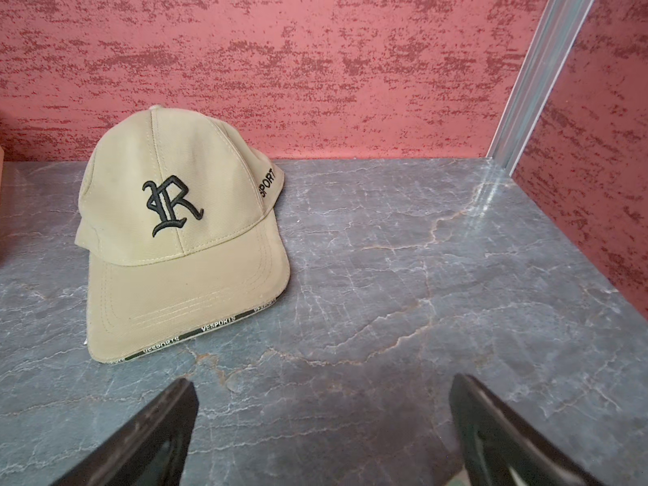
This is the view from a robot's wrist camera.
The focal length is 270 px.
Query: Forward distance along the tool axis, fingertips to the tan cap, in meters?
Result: 0.141
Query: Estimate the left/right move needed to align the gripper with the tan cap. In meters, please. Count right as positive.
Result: -0.120
